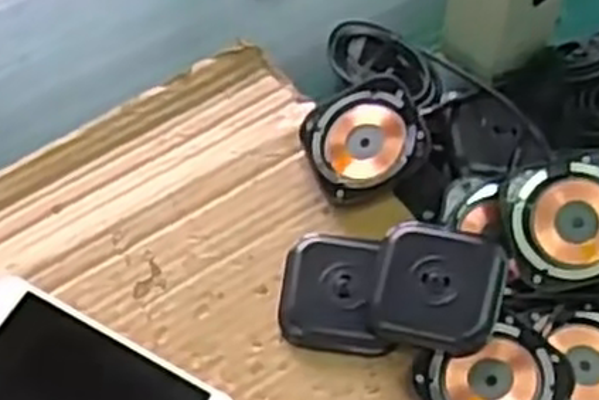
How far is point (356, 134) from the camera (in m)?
0.492
